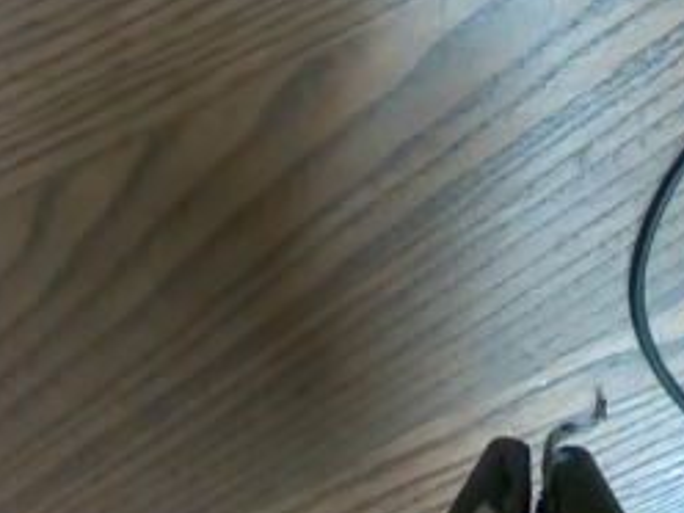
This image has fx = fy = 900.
What is the distance between the spot at pixel <550, 59> and the spot at pixel <39, 95>, measured point to point?
[1] 21.5 centimeters
[2] 14.4 centimeters
Answer: 2
the spot at pixel <28, 404> vs the spot at pixel <552, 23>, which is further away
[1] the spot at pixel <552, 23>
[2] the spot at pixel <28, 404>
Answer: 2
Which of the spot at pixel <302, 478> and the spot at pixel <550, 59> is at the greater distance from the camera?
[1] the spot at pixel <550, 59>
[2] the spot at pixel <302, 478>
Answer: 2
How far from the camera would you say the spot at pixel <39, 95> is?
[1] 136.6 centimeters
[2] 46.6 centimeters
[3] 79.8 centimeters
[4] 27.2 centimeters
Answer: 4
Guess how far the spot at pixel <128, 75> is from the lens.
[1] 3.8 centimeters
[2] 14.0 centimeters
[3] 7.3 centimeters
[4] 26.9 centimeters
Answer: 4
